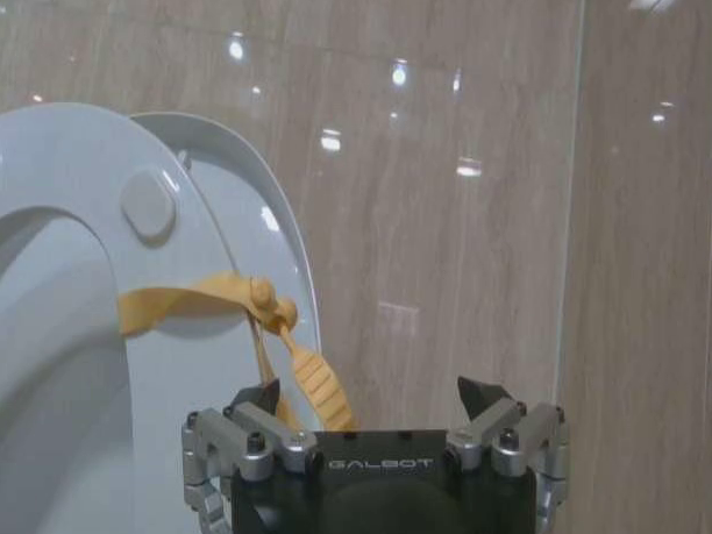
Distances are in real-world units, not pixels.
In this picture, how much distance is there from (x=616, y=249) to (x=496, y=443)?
43.3 centimetres

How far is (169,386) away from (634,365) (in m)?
0.447

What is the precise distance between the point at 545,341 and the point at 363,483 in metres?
0.507

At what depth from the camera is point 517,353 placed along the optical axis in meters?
0.541

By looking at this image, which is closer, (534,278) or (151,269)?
(151,269)

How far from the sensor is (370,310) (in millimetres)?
564

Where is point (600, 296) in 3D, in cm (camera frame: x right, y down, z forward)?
(31.2, 2.8, 47.5)

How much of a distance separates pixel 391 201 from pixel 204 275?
0.389 meters

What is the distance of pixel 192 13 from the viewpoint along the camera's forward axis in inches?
24.87

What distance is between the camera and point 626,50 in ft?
1.574

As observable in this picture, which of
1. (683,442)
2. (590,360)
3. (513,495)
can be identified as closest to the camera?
(513,495)

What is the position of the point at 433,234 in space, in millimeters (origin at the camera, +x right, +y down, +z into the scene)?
(118, -38, 578)

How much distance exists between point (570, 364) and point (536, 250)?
0.432 feet

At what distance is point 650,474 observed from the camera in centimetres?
35.5

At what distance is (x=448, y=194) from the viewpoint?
0.586 metres

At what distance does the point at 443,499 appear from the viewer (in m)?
0.108

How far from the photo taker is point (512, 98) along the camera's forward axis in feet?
1.971

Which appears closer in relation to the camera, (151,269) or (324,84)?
(151,269)

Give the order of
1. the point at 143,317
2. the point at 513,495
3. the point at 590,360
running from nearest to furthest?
the point at 513,495, the point at 143,317, the point at 590,360

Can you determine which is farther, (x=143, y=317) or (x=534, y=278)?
(x=534, y=278)

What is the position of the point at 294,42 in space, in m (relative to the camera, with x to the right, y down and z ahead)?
(-0.102, -0.279, 0.623)

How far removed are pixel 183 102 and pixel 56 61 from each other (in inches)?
8.88

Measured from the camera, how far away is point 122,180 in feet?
0.848
